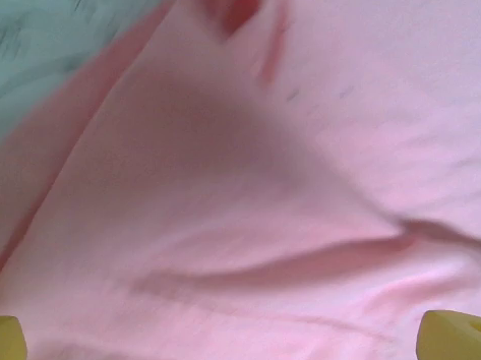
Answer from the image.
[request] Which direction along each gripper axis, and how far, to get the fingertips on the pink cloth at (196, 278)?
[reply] 0.8cm left, 2.5cm down, 5.1cm forward
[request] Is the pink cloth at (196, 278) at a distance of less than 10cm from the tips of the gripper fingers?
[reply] Yep
